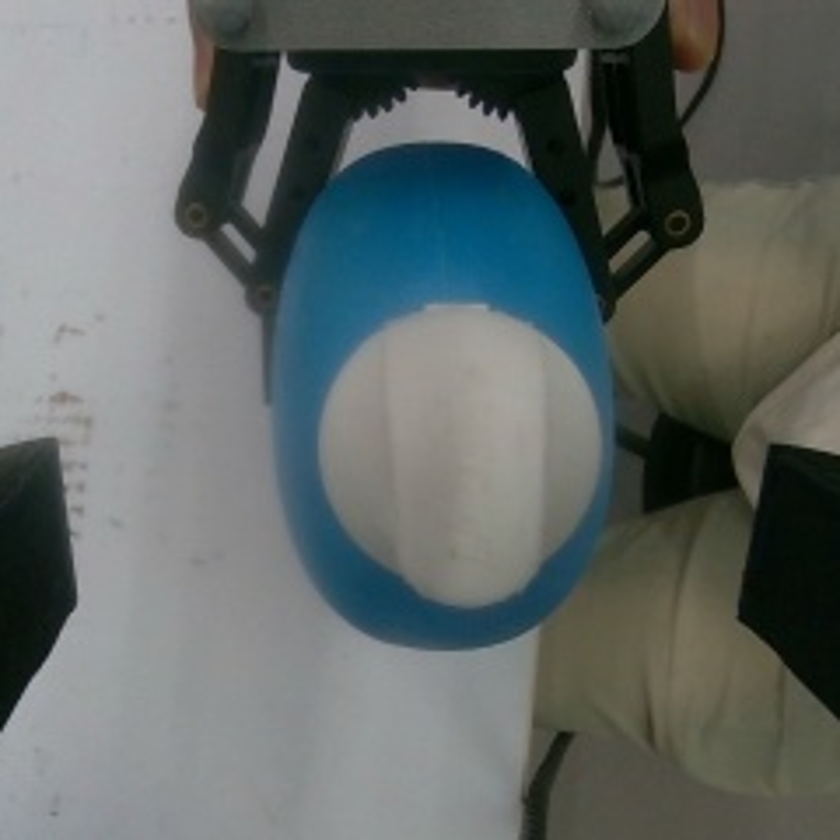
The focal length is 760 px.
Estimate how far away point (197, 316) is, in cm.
37.4
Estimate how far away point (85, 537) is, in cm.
37.4
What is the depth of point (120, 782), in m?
0.365
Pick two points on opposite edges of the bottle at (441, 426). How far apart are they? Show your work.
Physical span ≈ 8.3 cm
Endpoints: (441, 145), (441, 649)
Span in the image = 649 − 145 = 504 px
